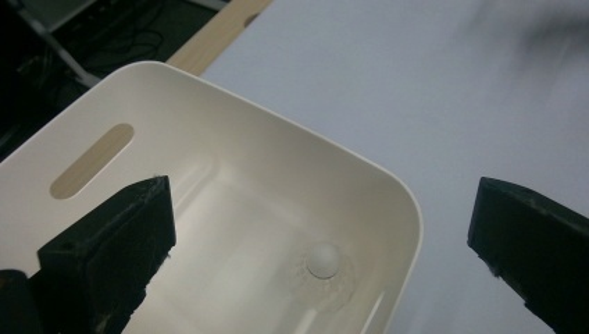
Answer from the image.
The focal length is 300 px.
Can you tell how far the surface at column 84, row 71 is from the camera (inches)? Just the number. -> 56.3
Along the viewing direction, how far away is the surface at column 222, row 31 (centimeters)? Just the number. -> 52.3
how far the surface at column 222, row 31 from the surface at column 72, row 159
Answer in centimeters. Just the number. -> 36.6
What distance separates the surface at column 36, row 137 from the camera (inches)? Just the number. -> 8.4
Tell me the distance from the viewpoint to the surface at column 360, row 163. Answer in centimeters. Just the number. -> 18.1
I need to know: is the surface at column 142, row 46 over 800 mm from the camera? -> yes
